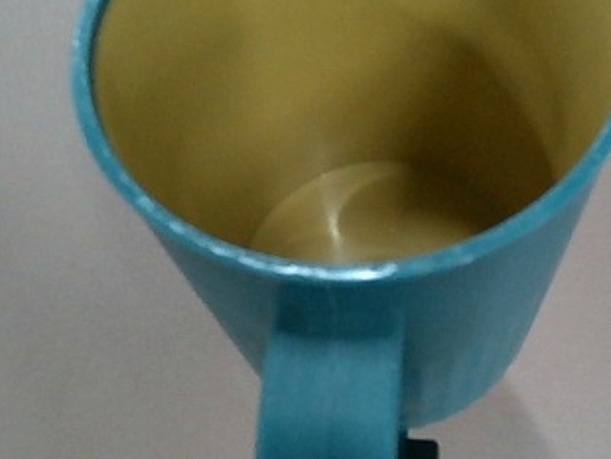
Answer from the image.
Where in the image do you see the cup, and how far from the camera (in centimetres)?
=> x=357, y=121, 17.9 cm
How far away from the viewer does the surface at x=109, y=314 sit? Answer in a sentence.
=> The surface at x=109, y=314 appears at a camera distance of 26.9 cm.
